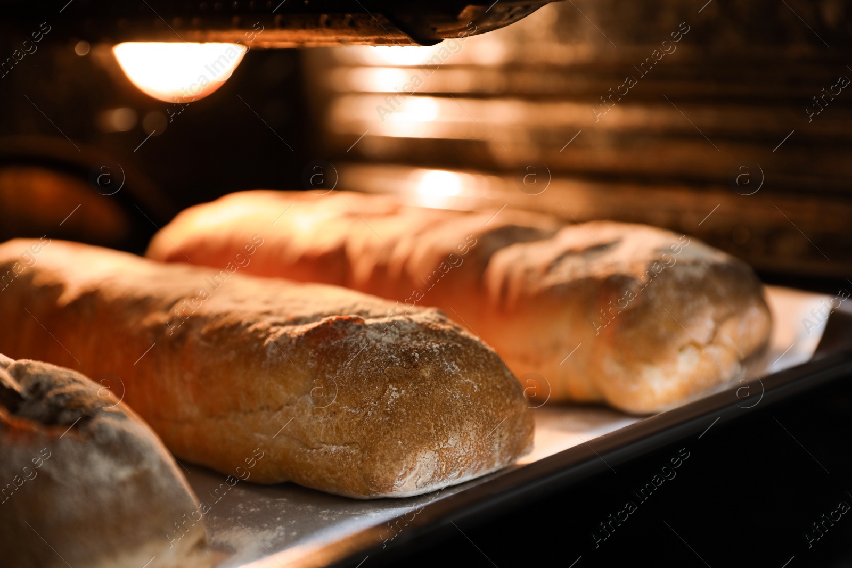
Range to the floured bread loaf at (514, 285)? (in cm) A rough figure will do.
Close to 50 centimetres.
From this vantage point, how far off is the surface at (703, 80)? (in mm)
It's roughly 644 millimetres from the lens.
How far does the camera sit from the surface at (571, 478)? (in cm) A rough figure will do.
Maybe 37 centimetres.
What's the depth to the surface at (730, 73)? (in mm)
Maybe 633 millimetres.
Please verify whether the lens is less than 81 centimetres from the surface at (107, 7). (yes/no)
Yes.
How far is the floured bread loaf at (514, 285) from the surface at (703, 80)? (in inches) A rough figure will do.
Close to 8 inches.
